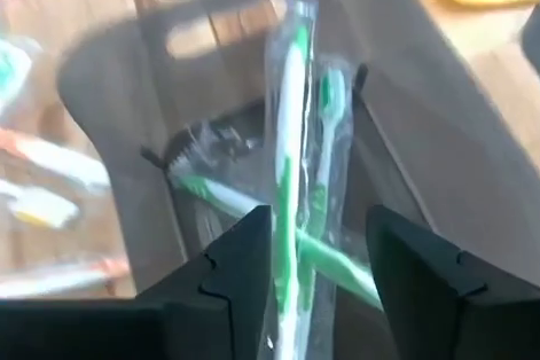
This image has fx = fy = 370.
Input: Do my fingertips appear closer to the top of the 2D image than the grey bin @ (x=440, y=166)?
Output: No.
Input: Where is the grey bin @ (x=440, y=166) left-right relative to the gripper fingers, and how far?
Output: 6.6 cm to the right.
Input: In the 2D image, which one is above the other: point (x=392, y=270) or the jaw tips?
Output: The jaw tips.
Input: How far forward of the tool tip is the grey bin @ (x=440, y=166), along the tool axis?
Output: About 7.6 cm.
